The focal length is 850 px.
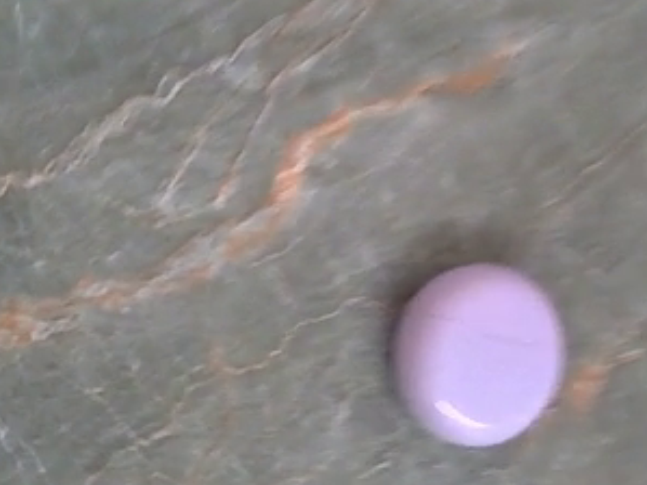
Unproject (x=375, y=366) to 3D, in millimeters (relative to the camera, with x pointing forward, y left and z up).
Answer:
(230, -14, -34)

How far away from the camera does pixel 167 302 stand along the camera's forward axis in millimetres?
210

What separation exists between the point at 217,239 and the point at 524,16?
11.2cm

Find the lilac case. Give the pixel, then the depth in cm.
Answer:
(481, 356), 21.8 cm

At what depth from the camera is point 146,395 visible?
0.682 ft

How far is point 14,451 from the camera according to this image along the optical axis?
0.197 metres

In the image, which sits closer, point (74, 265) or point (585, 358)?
point (74, 265)

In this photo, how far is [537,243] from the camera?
25.0 centimetres

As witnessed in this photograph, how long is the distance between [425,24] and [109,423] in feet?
0.436

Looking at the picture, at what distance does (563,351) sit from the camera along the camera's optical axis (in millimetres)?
253

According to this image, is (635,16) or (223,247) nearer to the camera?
(223,247)

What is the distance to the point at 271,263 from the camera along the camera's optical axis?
220 mm

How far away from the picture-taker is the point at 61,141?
0.202 meters

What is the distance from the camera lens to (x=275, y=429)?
22.0 centimetres

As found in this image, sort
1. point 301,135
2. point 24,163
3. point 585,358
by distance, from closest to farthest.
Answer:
point 24,163
point 301,135
point 585,358

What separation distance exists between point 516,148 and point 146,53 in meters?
0.106

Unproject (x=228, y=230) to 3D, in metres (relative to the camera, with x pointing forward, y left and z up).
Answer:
(0.216, 0.023, 0.003)

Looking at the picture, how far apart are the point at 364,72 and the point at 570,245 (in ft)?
0.271
